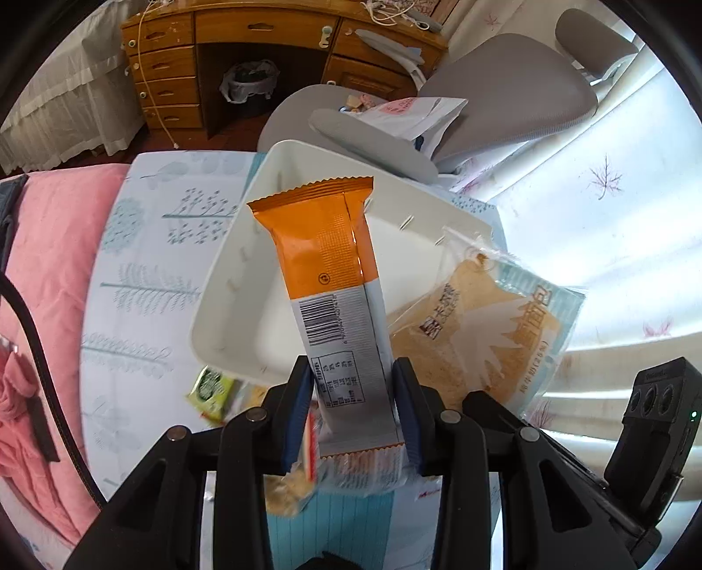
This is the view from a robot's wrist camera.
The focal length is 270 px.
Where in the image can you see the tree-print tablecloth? (145, 262)
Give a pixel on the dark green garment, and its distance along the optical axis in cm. This image doesn't seem to have a dark green garment in it.
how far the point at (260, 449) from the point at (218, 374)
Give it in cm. around 21.5 cm
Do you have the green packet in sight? yes
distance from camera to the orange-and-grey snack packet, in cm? around 10.3 cm
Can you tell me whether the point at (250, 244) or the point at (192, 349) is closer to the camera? the point at (192, 349)
